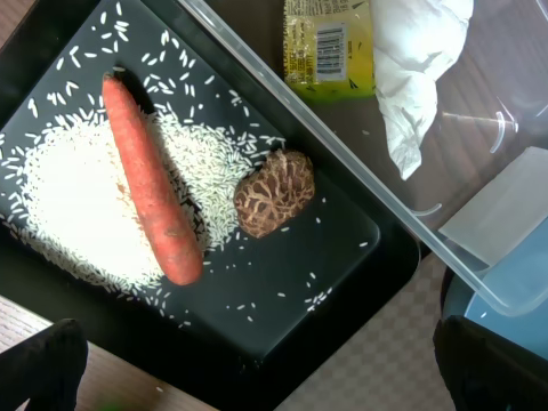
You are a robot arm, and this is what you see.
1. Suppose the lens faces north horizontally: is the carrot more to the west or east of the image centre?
west
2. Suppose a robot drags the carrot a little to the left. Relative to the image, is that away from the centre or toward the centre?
away from the centre
